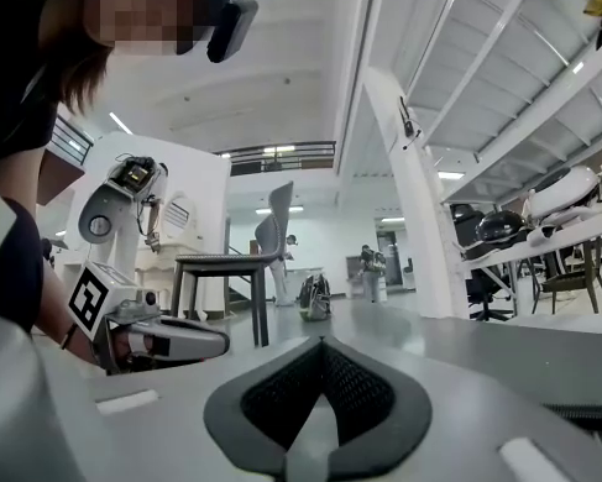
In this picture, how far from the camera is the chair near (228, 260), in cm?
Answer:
67
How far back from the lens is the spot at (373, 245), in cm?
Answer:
469
